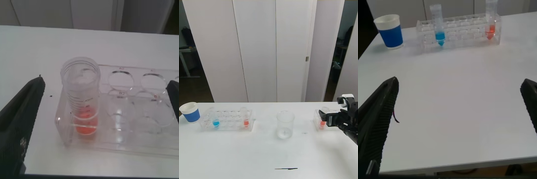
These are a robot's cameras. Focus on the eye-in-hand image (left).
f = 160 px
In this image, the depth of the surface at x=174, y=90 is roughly 10.9 cm.
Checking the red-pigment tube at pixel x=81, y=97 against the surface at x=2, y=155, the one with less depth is the surface at x=2, y=155.
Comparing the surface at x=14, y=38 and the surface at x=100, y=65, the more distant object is the surface at x=14, y=38.
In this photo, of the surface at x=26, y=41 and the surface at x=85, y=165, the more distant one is the surface at x=26, y=41.
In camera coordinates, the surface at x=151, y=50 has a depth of 30.4 cm.
